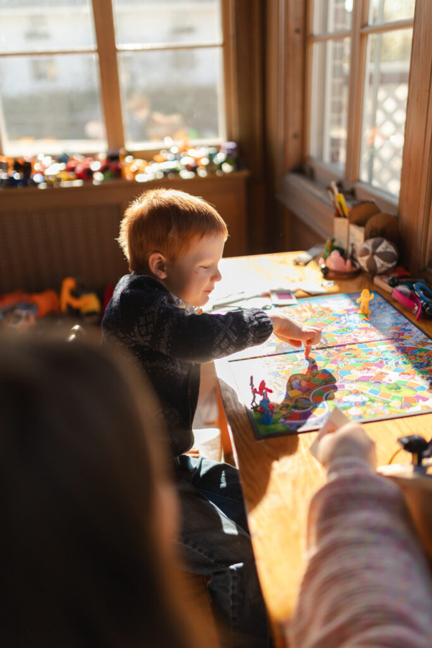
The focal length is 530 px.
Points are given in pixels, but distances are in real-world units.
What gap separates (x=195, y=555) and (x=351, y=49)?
169 centimetres

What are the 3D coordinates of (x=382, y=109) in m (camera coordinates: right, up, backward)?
(0.63, 0.81, -2.00)

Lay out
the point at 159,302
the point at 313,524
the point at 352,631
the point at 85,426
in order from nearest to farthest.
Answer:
the point at 85,426 < the point at 352,631 < the point at 313,524 < the point at 159,302

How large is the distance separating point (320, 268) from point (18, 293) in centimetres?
182

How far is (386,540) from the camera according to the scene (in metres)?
0.50

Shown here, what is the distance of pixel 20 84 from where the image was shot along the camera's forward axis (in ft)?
9.18

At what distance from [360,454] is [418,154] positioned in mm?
955

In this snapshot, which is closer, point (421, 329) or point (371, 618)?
point (371, 618)

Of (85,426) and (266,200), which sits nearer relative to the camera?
(85,426)

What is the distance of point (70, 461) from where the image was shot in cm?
37

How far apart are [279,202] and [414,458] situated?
2.20 meters

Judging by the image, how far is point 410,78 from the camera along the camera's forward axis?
132 cm

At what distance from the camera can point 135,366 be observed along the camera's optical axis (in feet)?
3.52

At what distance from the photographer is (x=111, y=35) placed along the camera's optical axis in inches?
106

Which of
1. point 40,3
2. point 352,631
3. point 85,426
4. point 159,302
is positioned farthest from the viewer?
point 40,3

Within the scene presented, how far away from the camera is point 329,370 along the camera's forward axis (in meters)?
1.03

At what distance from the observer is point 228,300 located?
55.6 inches

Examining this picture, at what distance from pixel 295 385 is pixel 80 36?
2483mm

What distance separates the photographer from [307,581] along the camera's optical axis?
51 centimetres

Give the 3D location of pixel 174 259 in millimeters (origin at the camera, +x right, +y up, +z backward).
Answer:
(-87, 134, -1110)

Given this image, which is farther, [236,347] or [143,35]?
[143,35]

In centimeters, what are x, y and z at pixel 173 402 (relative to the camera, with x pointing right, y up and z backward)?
(-9, -16, -111)

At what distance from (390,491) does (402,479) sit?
0.30 ft
